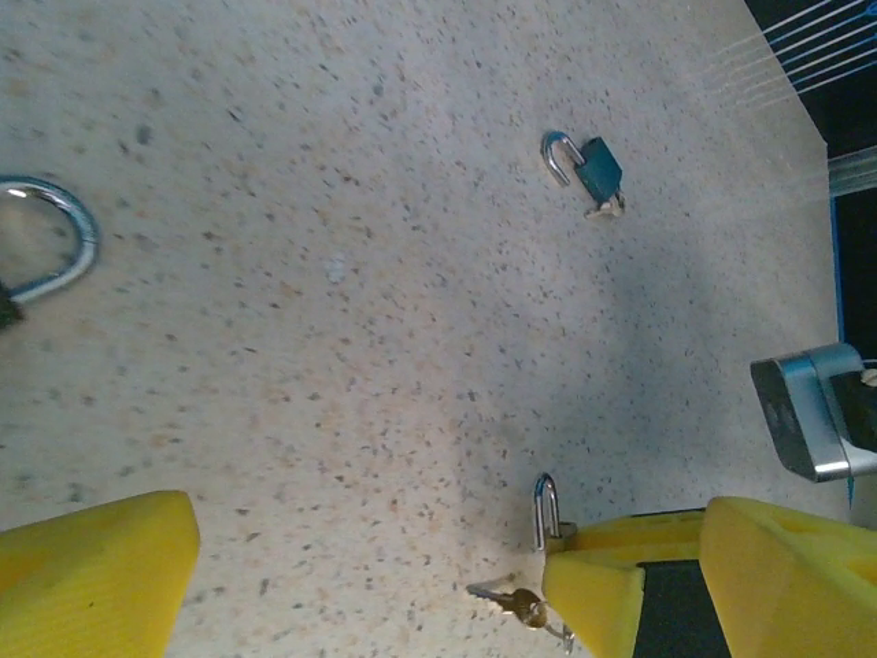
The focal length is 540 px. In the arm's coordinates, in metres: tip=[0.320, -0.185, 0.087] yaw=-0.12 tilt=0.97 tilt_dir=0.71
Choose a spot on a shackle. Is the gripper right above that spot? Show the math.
Shackle: at (55, 240)
Where the gripper would land: (256, 487)
Gap right in the image ≈ -0.053 m
Gap up in the image ≈ 0.058 m
Image right, in the arm's axes = (cos(yaw), sin(yaw)) = (cos(-0.12), sin(-0.12)) = (0.993, -0.120)
Image up, in the arm's axes = (-sin(yaw), cos(yaw)) = (0.120, 0.993)
Move = gap right * image right + gap up * image up = -0.053 * (0.993, -0.120) + 0.058 * (0.120, 0.993) = (-0.046, 0.064) m
New position = tip + move = (0.320, -0.185) + (-0.046, 0.064) = (0.274, -0.121) m
Length of the move = sqrt((-0.046)^2 + 0.064^2) = 0.079 m
Lined up (within 0.02 m)? 0.079 >= 0.02, so no
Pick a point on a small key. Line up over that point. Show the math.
Small key: at (510, 599)
Where the gripper would land: (256, 487)
Gap right in the image ≈ 0.096 m
Gap up in the image ≈ -0.047 m
Image right, in the arm's axes = (cos(yaw), sin(yaw)) = (cos(-0.12), sin(-0.12)) = (0.993, -0.120)
Image up, in the arm's axes = (-sin(yaw), cos(yaw)) = (0.120, 0.993)
Move = gap right * image right + gap up * image up = 0.096 * (0.993, -0.120) + (-0.047) * (0.120, 0.993) = (0.090, -0.058) m
New position = tip + move = (0.320, -0.185) + (0.090, -0.058) = (0.410, -0.243) m
Length of the move = sqrt(0.090^2 + (-0.058)^2) = 0.107 m
Lined up before moving (within 0.02 m)? 0.107 >= 0.02, so no
